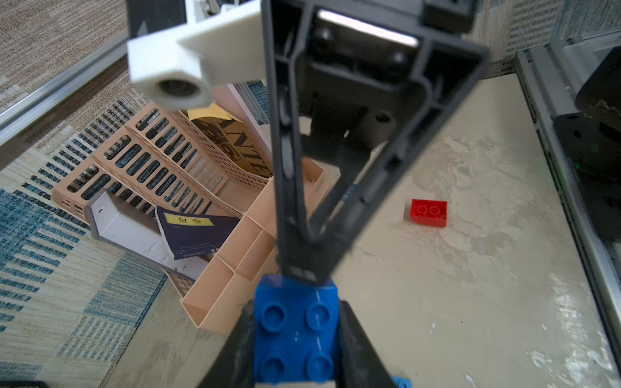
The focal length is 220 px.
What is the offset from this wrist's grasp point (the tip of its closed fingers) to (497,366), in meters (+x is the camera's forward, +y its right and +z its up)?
(0.132, 0.207, -0.124)

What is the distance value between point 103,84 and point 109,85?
1.1 cm

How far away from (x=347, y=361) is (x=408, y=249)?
0.315m

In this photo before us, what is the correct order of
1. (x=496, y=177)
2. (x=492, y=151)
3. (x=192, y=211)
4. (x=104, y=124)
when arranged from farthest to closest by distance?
(x=192, y=211) > (x=104, y=124) > (x=492, y=151) > (x=496, y=177)

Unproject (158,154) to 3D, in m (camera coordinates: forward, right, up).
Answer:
(0.479, -0.311, 0.069)

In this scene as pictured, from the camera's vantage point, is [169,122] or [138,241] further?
[169,122]

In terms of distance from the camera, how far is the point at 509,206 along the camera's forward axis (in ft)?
1.010

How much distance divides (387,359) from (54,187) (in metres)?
0.618

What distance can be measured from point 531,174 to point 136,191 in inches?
27.55

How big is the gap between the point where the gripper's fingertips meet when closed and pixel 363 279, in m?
0.271

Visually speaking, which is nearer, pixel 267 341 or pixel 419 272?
pixel 267 341

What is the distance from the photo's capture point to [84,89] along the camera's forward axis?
0.437m

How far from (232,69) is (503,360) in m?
0.355

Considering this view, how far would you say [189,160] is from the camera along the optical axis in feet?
1.811

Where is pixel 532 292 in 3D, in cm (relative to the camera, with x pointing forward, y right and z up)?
(24.7, 26.5, -11.1)

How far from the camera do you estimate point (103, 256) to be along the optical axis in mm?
456

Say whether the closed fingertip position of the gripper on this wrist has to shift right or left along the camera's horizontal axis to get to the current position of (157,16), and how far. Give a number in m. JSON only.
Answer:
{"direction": "left", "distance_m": 0.058}

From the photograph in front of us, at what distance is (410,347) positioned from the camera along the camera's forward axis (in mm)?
265

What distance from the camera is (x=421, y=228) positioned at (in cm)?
34.2

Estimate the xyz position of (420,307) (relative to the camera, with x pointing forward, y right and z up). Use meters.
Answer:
(0.283, 0.157, -0.147)

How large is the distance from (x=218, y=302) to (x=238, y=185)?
35.0 cm

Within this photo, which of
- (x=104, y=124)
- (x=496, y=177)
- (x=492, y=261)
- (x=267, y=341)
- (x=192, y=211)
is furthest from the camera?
(x=192, y=211)

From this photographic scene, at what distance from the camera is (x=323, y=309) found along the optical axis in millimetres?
71

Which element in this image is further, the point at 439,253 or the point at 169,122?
the point at 169,122

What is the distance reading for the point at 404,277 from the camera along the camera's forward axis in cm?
31.2

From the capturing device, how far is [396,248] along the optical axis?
34.0cm

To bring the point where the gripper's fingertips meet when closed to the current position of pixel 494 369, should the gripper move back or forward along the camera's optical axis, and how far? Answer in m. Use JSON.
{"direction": "forward", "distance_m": 0.131}
